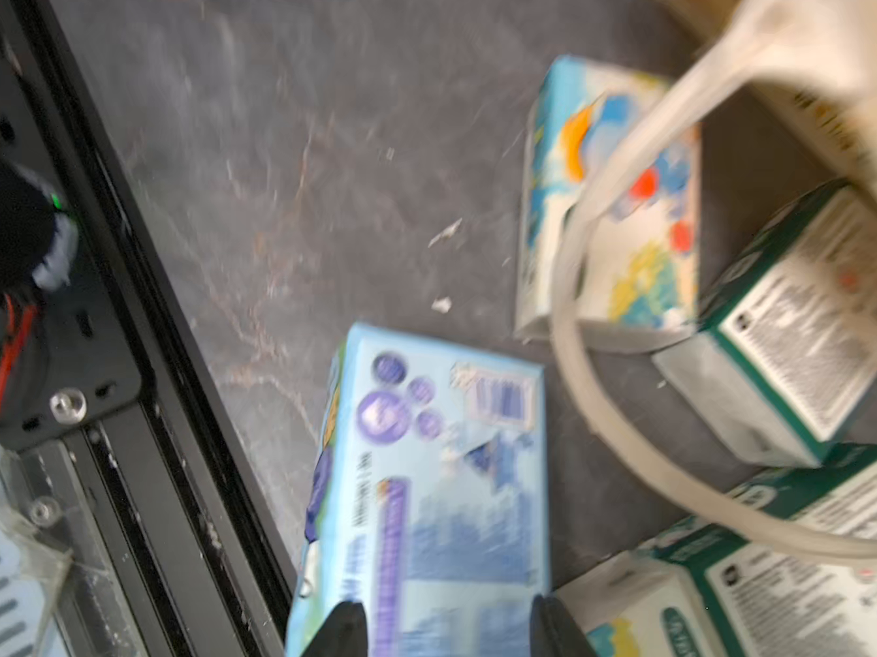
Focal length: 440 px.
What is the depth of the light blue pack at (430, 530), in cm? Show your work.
Real span: about 10.6 cm
Endpoints: (307, 509), (547, 550)
Span in pixels = sqrt((547 - 307)^2 + (550 - 509)^2) = 243 px
Distance from the camera = focal length * real span / span in pixels = 440 * 10.6 / 243 = 19.2 cm
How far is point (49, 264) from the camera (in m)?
0.222
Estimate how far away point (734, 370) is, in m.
0.229
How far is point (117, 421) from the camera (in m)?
0.232
